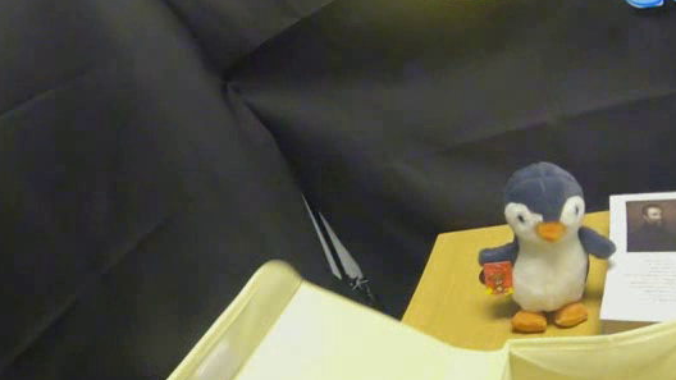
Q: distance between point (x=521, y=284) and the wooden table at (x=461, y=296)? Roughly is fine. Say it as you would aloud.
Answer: seven inches
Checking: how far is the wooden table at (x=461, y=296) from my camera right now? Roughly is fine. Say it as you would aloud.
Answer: twenty-seven inches
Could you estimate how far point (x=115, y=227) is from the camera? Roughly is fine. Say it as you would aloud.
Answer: twenty-six inches
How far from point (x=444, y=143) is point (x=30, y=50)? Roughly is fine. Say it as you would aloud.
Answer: thirty-three inches
